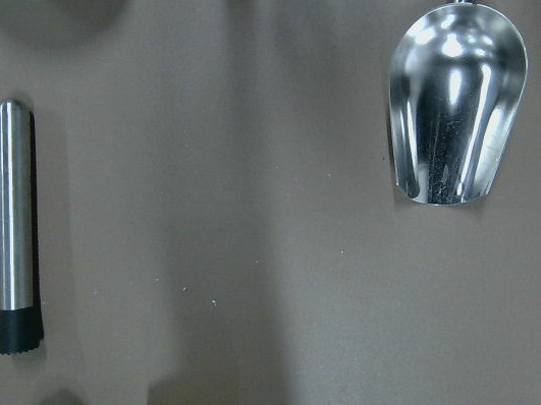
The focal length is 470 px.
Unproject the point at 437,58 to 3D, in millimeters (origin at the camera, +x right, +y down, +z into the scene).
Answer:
(122, -105, 337)

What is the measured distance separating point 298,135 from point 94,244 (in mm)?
194

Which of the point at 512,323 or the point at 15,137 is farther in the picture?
the point at 15,137

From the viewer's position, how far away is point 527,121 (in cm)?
35.9

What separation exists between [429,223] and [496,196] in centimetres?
5.6

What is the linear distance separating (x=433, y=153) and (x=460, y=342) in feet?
0.499

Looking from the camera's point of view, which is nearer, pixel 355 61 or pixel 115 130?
pixel 355 61

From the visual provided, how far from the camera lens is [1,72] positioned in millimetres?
412

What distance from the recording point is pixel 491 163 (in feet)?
1.120

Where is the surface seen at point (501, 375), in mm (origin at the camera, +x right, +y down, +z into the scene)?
(182, 137, 366)

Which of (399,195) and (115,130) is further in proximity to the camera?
(115,130)

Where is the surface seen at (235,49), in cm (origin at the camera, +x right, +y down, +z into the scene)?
(-2.8, -12.6, 38.7)

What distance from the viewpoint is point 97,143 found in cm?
40.2

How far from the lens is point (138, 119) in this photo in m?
0.398

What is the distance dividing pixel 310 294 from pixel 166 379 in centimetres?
13.9

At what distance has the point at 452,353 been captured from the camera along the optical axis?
37.0 centimetres

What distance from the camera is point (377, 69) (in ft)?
1.224

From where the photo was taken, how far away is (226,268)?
391mm

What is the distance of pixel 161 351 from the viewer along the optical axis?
39.9 cm

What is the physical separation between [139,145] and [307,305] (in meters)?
0.193

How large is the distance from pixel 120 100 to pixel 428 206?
268 millimetres
